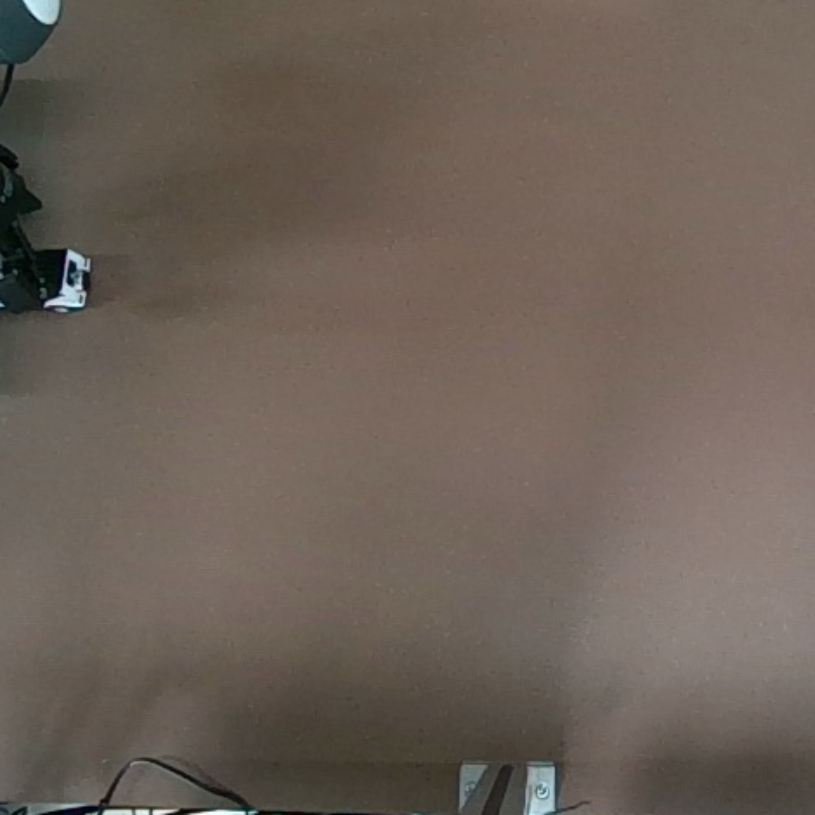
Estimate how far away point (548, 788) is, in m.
0.95
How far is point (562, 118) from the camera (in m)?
1.16
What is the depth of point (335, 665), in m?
0.99
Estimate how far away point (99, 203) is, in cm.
113.0
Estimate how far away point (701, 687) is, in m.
0.99
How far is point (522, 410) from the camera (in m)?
1.06
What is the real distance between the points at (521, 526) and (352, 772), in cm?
25.1
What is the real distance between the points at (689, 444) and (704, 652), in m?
0.18
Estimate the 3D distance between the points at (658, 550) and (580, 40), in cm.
52.7
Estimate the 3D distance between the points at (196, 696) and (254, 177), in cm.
49.3
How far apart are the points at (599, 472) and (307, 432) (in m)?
0.27
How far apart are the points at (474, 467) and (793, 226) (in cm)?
39.4
